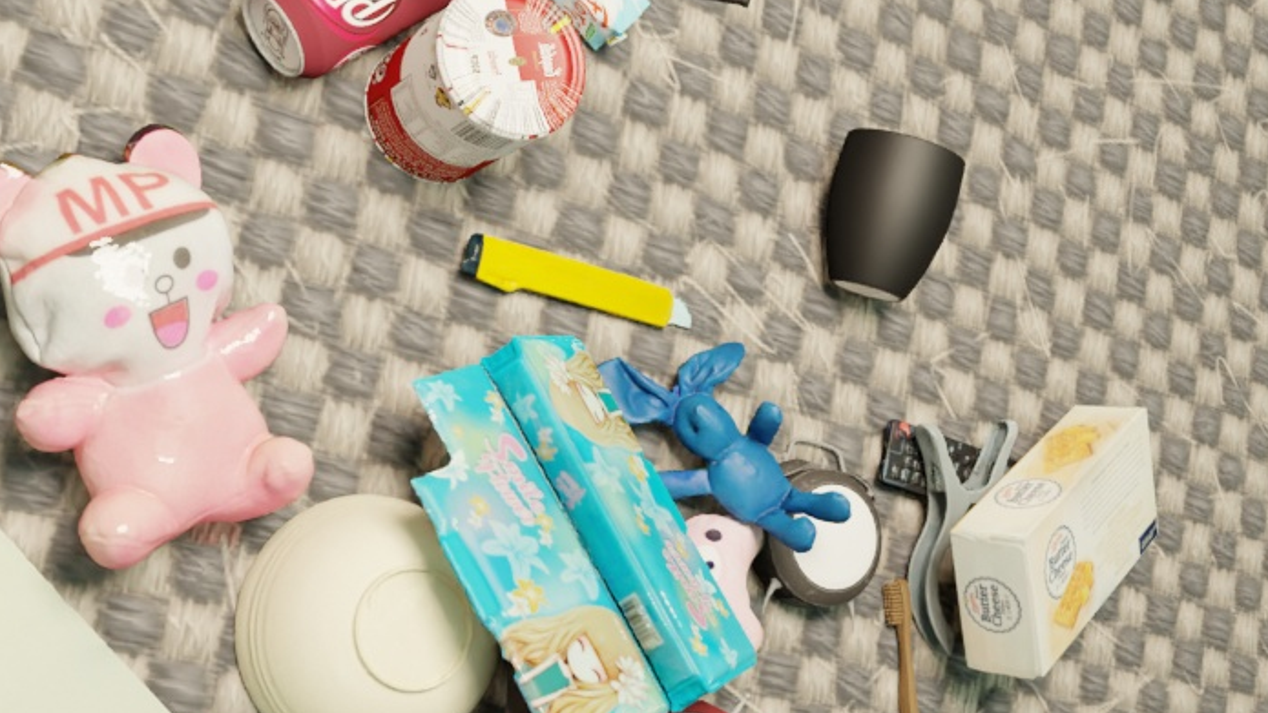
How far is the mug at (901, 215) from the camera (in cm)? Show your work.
Edges: (910, 135), (861, 296)
Physical size ≈ 11.4 cm
Size in the image = √((910 - 861)² + (296 - 135)²) = 168 px
Focal length ≈ 1670 px
Depth = focal length · physical size / size in the image = 1670 · 11.4 / 168 = 113.3 cm
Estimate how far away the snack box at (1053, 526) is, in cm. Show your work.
Edges: (1148, 416), (962, 641)
Physical size ≈ 19.9 cm
Size in the image = √((1148 - 962)² + (641 - 416)²) = 292 px
Depth = focal length · physical size / size in the image = 1670 · 19.9 / 292 = 113.8 cm
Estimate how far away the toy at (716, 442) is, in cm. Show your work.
Edges: (600, 367), (847, 520)
Physical size ≈ 18.0 cm
Size in the image = √((847 - 600)² + (520 - 367)²) = 291 px
Depth = focal length · physical size / size in the image = 1670 · 18.0 / 291 = 103.3 cm
